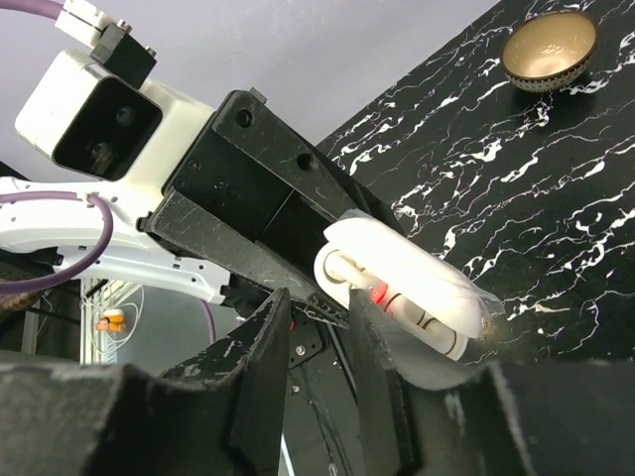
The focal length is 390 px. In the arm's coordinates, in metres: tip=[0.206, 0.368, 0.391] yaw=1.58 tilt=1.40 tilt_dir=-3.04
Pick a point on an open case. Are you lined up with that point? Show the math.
Open case: at (422, 278)
Spot straight below the gripper: (327, 299)
Offset right in the image ~ 0.039 m
Offset up in the image ~ -0.001 m
Image right, in the arm's axes = (cos(yaw), sin(yaw)) = (cos(1.58), sin(1.58)) = (-0.009, 1.000)
Image up, in the arm's axes = (-sin(yaw), cos(yaw)) = (-1.000, -0.009)
Move = offset right * image right + offset up * image up = 0.039 * (-0.009, 1.000) + (-0.001) * (-1.000, -0.009) = (0.001, 0.039) m
Goal = tip + move = (0.206, 0.368) + (0.001, 0.039) = (0.207, 0.407) m
Length of the move = sqrt(0.001**2 + 0.039**2) = 0.039 m
Lined up (within 0.02 m)? 0.039 >= 0.02, so no
